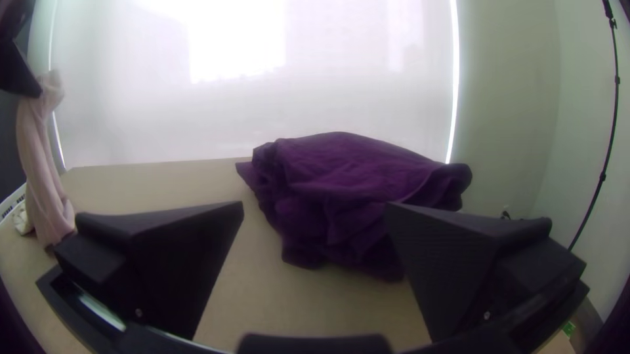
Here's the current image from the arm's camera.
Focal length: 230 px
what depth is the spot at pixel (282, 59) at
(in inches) 23.5 inches.
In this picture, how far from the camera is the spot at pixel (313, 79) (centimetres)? 62.2 centimetres.
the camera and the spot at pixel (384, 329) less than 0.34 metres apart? Yes.
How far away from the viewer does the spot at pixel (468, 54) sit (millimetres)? 597 millimetres.
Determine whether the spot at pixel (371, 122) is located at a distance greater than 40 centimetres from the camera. Yes.
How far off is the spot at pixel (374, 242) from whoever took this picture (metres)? 0.158 metres.
